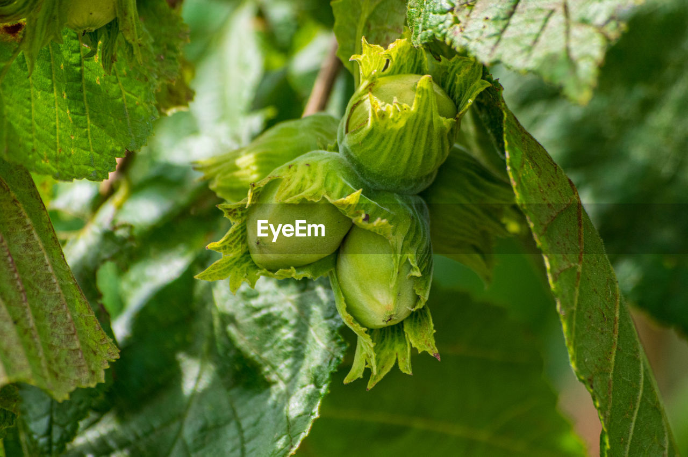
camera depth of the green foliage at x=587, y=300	0.14 metres.
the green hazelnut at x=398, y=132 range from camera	0.15 metres.
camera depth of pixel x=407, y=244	0.15 metres.
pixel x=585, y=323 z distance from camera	0.14 metres.
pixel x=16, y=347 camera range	0.14 metres.
